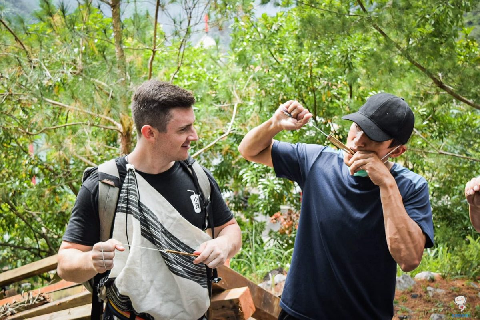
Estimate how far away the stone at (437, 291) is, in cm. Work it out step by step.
Opposite edges: (428, 294), (444, 290)
Real span ≈ 16.4 cm
Span in the image = sqrt((444 - 428)^2 + (294 - 290)^2) = 16 px
Focal length ≈ 490 px
Distance = focal length * real span / span in the image = 490 * 16.4 / 16 = 502.2 cm
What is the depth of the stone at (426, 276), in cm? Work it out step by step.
Opposite edges: (414, 275), (441, 276)
Real span ≈ 26.9 cm
Span in the image = sqrt((441 - 414)^2 + (276 - 275)^2) = 27 px
Distance = focal length * real span / span in the image = 490 * 26.9 / 27 = 488.2 cm
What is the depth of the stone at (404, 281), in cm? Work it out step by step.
Opposite edges: (396, 282), (415, 282)
Real span ≈ 18.6 cm
Span in the image = 415 - 396 = 19 px
Distance = focal length * real span / span in the image = 490 * 18.6 / 19 = 479.7 cm
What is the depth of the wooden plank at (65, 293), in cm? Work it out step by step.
Opposite edges: (50, 297), (84, 286)
Real span ≈ 25.6 cm
Span in the image = sqrt((84 - 50)^2 + (297 - 286)^2) = 36 px
Distance = focal length * real span / span in the image = 490 * 25.6 / 36 = 348.4 cm
